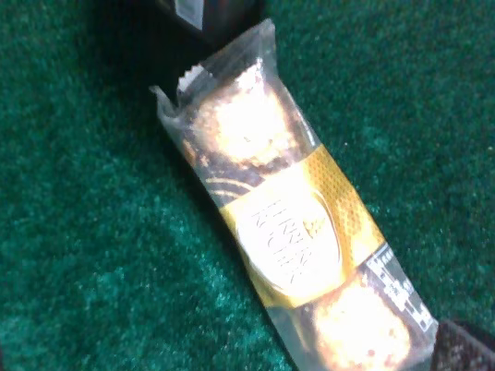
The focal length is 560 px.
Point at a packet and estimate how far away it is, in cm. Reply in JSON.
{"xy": [354, 325], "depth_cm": 19.1}
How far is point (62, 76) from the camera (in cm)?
21.1
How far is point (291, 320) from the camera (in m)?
0.197
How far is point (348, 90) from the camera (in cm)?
21.4
